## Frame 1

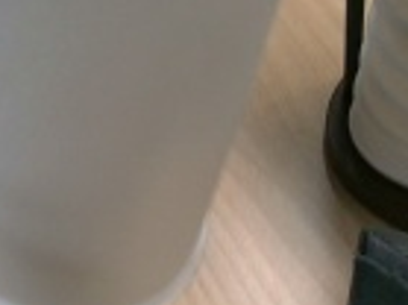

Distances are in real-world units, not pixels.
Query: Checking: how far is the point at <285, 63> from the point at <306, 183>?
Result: 3 in
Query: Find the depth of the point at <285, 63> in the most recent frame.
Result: 13 in
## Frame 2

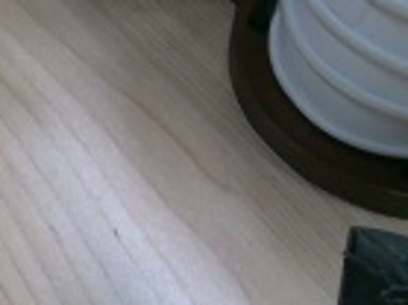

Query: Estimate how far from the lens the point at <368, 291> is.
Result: 4 in
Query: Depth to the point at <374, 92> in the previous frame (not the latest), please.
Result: 10 in
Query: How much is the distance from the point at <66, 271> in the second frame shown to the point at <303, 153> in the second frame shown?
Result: 3 in
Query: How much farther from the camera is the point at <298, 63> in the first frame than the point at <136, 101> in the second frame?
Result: 5 in
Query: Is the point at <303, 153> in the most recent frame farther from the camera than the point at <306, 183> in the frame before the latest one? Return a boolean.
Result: false
